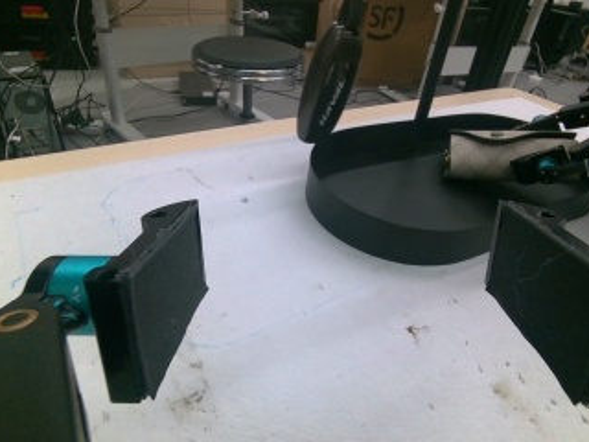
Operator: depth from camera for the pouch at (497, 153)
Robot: I'd estimate 33.7 cm.
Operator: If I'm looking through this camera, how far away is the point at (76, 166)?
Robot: Close to 32.9 cm.
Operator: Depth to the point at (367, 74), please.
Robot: Maybe 267.0 cm.
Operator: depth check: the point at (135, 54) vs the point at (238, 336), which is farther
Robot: Looks like the point at (135, 54).
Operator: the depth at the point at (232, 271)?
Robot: Close to 24.4 cm.
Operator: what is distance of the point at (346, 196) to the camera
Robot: Approximately 32.4 cm.
